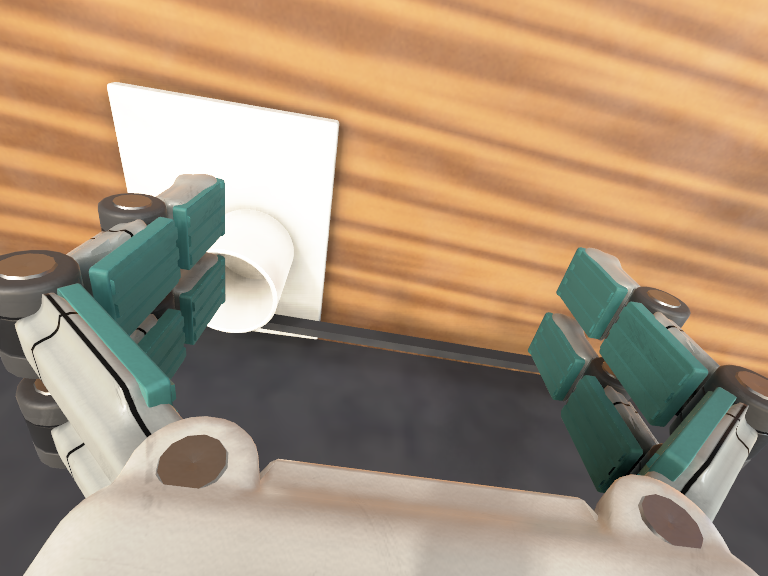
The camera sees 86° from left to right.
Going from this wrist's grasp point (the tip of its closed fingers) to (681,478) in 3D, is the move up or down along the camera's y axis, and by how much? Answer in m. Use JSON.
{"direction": "down", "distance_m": 0.036}

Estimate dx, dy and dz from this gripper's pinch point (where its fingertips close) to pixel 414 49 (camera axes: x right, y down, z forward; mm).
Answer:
(22, -196, 197)

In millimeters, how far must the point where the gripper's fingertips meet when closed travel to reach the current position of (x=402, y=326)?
371

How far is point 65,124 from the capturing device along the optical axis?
1.257 ft

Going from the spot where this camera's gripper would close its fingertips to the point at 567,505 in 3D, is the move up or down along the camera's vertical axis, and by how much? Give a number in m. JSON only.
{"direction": "down", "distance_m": 0.036}

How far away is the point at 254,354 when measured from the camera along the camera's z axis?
1.592 ft

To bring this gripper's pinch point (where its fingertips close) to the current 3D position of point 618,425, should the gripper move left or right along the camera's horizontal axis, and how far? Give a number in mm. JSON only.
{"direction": "right", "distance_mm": 60}

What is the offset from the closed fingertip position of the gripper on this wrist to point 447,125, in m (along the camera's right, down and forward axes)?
(0.055, -0.146, 0.231)

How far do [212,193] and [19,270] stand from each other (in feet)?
0.193

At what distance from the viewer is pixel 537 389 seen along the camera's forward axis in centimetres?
53.4

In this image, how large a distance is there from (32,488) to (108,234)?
0.360m

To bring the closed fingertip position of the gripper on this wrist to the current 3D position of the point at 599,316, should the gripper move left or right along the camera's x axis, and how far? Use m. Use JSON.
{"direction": "right", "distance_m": 0.062}

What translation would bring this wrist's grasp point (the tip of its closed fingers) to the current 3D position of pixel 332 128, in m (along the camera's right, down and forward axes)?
(-0.050, -0.138, 0.219)

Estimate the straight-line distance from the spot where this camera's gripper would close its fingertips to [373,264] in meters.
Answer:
0.317

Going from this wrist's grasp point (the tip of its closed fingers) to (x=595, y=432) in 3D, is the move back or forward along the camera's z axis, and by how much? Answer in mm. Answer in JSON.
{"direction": "back", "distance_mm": 30}

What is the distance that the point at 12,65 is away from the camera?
356 millimetres

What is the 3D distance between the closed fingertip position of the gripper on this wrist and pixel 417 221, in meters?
0.295

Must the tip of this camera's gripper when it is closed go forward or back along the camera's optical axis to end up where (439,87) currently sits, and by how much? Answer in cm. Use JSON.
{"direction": "forward", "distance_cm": 21.3}

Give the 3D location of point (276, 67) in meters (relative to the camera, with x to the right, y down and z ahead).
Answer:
(-0.093, -0.191, 0.355)

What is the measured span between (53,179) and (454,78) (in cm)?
40.5
